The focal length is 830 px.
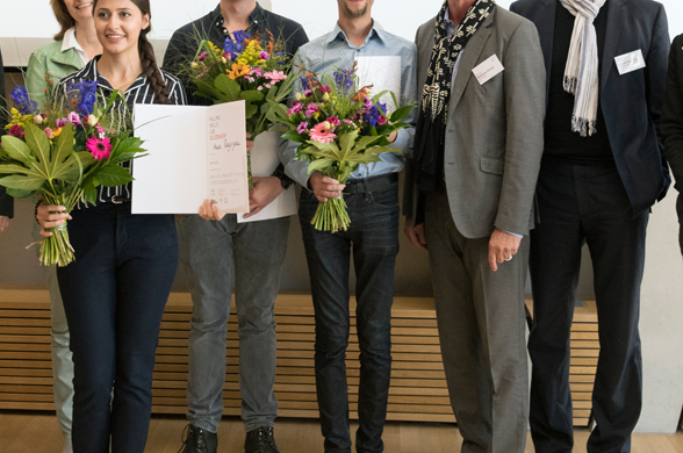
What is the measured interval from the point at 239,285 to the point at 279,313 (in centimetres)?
63

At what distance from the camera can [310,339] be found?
386cm

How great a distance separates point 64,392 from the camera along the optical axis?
10.6 ft

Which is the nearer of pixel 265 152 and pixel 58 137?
pixel 58 137

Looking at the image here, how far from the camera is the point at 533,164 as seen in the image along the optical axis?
283 centimetres

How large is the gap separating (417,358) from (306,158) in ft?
4.82

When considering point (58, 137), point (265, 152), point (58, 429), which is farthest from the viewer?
point (58, 429)

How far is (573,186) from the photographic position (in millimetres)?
3015

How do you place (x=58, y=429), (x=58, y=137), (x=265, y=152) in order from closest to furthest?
(x=58, y=137) → (x=265, y=152) → (x=58, y=429)

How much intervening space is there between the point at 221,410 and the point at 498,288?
1.19 metres

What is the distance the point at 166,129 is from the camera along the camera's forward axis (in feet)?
8.36

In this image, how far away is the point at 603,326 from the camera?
315 cm

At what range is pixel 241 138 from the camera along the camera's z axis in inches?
101

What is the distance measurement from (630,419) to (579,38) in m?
1.36

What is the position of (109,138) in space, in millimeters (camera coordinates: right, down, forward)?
(-675, -254, 2366)

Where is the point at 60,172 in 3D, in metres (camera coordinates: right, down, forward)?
(-0.81, -0.15, 2.34)

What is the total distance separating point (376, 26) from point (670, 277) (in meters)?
1.92

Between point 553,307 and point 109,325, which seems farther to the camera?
point 553,307

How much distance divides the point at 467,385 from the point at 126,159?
1541 millimetres

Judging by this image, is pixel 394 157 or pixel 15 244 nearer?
pixel 394 157

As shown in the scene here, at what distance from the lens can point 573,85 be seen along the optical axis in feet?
9.72

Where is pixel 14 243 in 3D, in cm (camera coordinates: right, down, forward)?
(-169, 9, 418)

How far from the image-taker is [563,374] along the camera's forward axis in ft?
10.7
